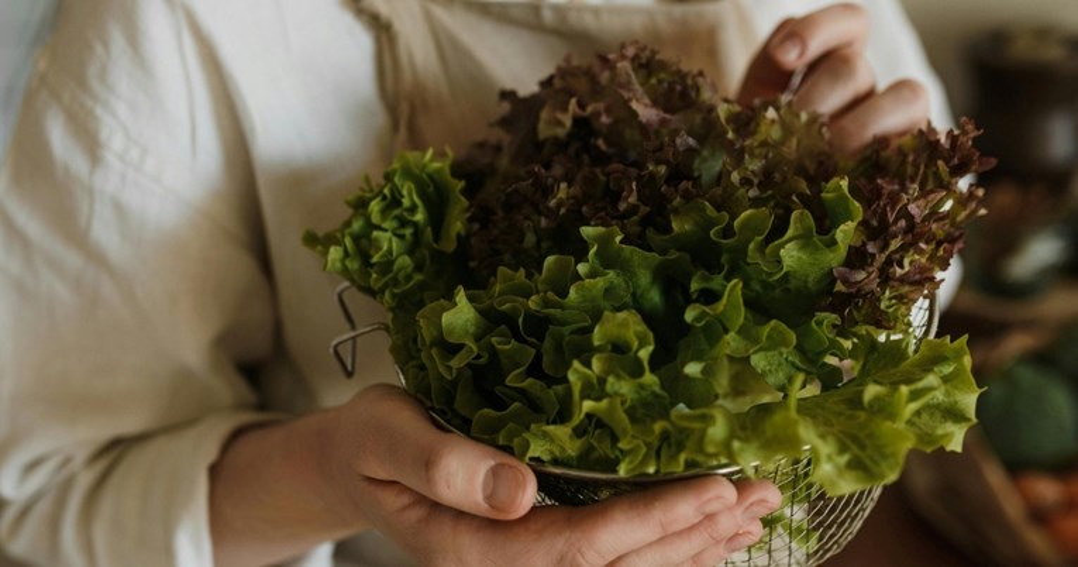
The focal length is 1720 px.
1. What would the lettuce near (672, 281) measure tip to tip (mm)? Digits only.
246
